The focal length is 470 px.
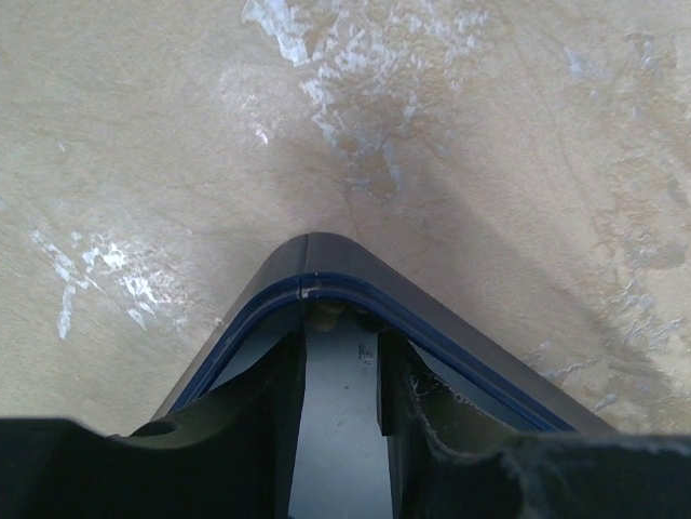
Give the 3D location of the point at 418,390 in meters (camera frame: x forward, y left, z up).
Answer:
(0.094, -0.015, -0.027)

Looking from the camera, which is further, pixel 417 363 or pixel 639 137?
pixel 639 137

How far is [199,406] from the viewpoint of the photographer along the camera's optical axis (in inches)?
3.45

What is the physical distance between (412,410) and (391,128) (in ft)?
0.30

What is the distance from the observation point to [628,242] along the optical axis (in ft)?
0.52

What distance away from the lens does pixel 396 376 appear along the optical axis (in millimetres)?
104

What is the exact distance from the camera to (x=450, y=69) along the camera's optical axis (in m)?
0.14

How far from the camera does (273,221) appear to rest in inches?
5.91

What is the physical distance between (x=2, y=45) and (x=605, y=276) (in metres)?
0.20

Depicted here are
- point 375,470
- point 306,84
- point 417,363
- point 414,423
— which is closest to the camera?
point 414,423

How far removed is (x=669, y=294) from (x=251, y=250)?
15.2cm

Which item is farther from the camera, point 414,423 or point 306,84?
point 306,84

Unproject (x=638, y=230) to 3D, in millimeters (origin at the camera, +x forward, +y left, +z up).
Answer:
(157, -104, 10)

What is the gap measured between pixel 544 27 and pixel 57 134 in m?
0.15

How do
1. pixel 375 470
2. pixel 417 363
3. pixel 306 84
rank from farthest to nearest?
pixel 375 470
pixel 306 84
pixel 417 363

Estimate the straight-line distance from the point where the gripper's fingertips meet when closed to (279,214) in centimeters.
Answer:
4.6

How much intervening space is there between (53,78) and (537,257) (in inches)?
6.32

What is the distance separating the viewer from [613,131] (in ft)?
0.49

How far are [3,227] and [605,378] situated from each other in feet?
0.69

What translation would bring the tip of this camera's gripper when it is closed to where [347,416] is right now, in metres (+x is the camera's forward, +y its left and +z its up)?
(0.017, 0.000, -0.030)

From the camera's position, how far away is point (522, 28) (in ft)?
0.46

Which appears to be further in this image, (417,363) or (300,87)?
(300,87)

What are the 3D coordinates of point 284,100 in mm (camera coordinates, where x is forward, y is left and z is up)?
(142, 18, 48)

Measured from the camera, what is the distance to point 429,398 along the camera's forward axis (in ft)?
0.29

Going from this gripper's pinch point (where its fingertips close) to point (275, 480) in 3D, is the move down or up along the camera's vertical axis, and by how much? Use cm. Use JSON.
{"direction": "down", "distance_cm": 1.8}

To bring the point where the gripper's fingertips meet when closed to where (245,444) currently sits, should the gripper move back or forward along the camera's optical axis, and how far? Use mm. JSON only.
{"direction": "back", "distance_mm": 76}

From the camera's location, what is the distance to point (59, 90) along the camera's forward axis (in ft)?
0.46
